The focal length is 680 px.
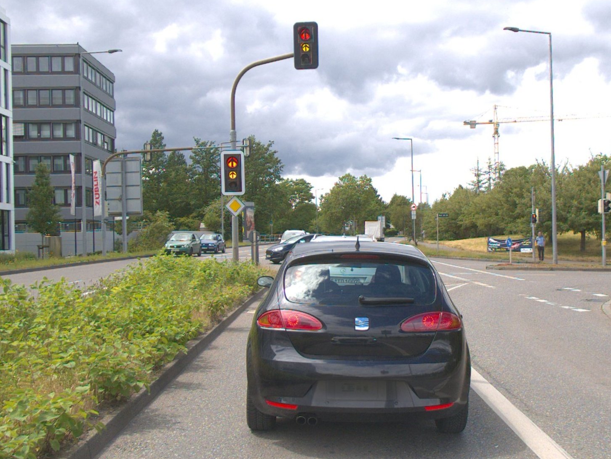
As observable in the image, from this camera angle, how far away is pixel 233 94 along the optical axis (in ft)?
61.3

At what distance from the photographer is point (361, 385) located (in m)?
4.69

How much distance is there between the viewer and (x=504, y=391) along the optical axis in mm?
6750

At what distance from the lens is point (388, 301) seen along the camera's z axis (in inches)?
191

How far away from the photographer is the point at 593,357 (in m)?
8.57

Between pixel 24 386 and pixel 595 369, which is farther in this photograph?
pixel 595 369

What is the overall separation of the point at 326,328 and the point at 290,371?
0.38m

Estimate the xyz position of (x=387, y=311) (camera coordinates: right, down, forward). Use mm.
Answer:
(579, 550, 4761)

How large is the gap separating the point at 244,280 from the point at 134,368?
9.36 meters

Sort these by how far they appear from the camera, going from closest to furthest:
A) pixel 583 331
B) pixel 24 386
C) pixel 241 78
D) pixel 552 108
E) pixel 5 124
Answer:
pixel 24 386 → pixel 583 331 → pixel 241 78 → pixel 552 108 → pixel 5 124

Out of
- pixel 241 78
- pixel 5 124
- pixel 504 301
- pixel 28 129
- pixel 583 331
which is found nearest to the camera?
pixel 583 331

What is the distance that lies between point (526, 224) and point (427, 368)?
45.9 m

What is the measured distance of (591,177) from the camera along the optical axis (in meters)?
46.2

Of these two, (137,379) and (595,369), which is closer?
(137,379)

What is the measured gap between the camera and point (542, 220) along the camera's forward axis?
1803 inches

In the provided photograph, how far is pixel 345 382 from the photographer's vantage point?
464cm

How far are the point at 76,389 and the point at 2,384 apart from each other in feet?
2.01

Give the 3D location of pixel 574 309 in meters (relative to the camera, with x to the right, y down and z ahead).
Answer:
(5.77, 1.62, 14.30)

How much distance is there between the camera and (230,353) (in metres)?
8.67

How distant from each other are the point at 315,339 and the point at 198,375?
9.65ft

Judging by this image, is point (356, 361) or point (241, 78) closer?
point (356, 361)

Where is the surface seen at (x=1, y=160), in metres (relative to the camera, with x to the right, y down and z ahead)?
(-23.20, -4.98, 53.00)

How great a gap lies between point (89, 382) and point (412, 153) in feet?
206
